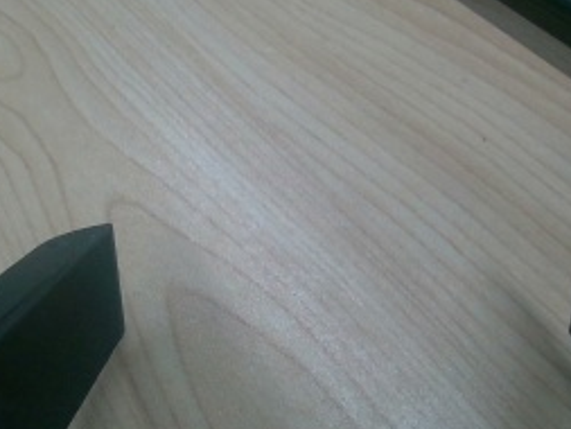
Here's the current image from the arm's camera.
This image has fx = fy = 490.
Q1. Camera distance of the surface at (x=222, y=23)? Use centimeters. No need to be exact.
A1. 18

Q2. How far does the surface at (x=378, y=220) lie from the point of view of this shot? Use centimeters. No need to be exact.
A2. 14

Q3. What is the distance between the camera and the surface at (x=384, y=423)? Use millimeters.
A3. 113

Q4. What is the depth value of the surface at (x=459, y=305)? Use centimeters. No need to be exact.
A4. 13

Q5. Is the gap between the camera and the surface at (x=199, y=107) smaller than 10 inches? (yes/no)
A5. yes

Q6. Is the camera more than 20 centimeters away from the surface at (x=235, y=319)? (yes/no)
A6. no

